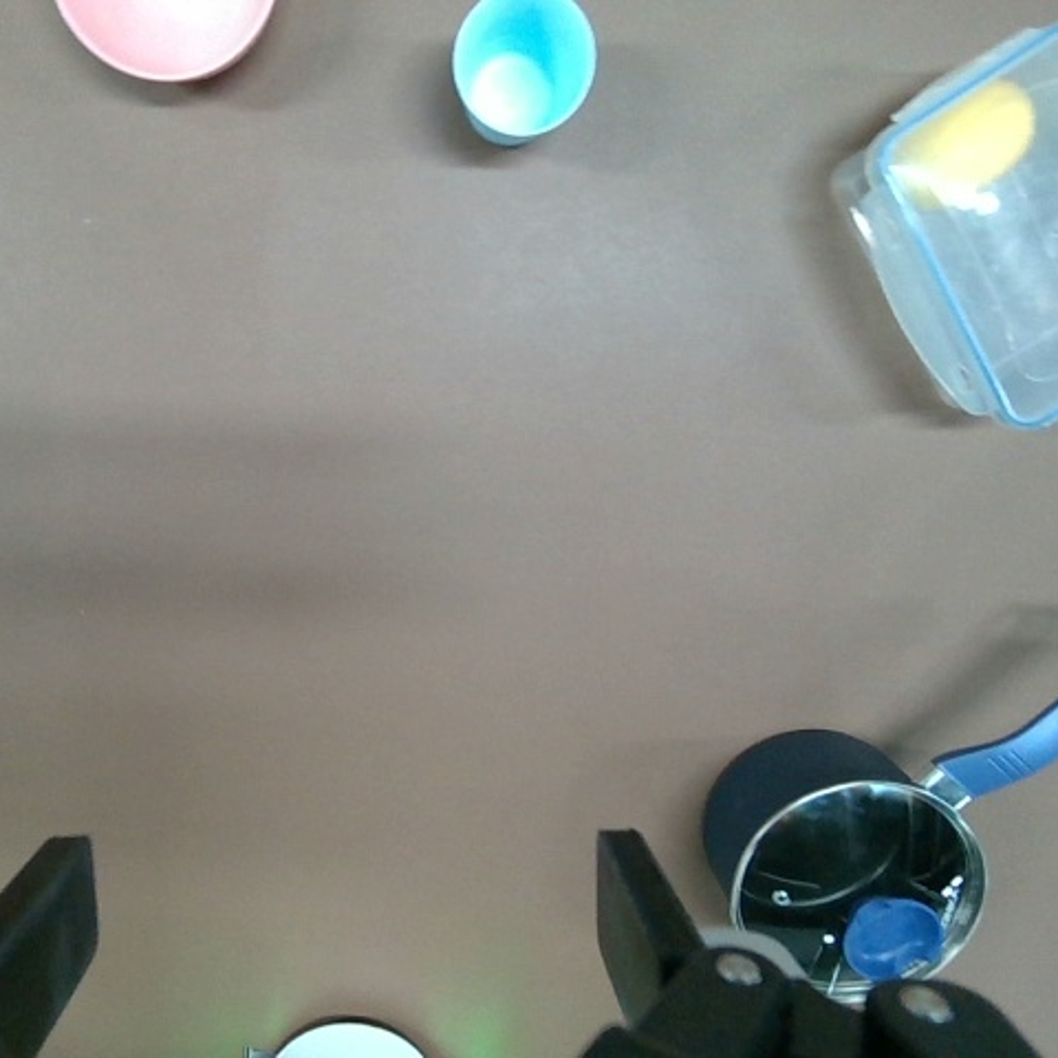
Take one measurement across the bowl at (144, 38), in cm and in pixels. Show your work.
Actual size ≈ 10.7 cm
Edge pixels: (80, 40), (254, 40)
Size in the image = 254 - 80 = 174 px
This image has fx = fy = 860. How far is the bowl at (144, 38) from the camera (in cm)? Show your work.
Distance from the camera = focal length * actual size / size in the image = 860 * 10.7 / 174 = 52.9 cm
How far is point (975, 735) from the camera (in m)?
0.633
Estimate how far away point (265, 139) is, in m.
0.554
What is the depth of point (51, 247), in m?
0.575
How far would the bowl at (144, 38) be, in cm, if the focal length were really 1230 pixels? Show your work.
Distance from the camera = focal length * actual size / size in the image = 1230 * 10.7 / 174 = 75.6 cm
